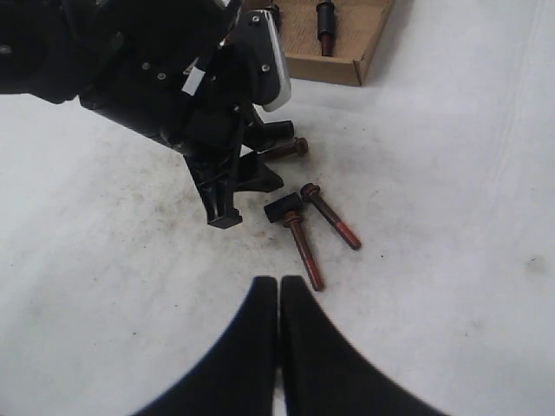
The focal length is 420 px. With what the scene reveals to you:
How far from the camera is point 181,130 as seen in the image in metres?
0.285

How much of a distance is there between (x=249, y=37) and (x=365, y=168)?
0.168 meters

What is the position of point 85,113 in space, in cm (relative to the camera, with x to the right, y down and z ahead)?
(-24.7, -9.5, 54.8)

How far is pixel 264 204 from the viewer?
0.415 m

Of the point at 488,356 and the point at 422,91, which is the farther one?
the point at 422,91

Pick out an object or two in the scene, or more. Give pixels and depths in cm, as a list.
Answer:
- bolts (303,248): 37.4 cm
- cardboard box (348,64): 40.0 cm

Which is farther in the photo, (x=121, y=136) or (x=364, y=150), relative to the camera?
(x=121, y=136)

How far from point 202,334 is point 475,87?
1.095 ft

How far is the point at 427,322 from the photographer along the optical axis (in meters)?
0.328

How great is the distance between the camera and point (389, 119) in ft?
1.338

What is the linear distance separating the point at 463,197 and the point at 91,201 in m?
0.389

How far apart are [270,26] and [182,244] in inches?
9.21

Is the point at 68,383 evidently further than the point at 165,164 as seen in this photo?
No

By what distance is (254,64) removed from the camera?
287 millimetres

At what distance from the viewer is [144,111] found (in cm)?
26.9

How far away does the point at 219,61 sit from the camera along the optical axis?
28.6 cm

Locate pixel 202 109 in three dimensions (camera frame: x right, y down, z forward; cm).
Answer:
(-5.1, -5.3, 28.7)

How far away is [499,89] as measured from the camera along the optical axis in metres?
0.383
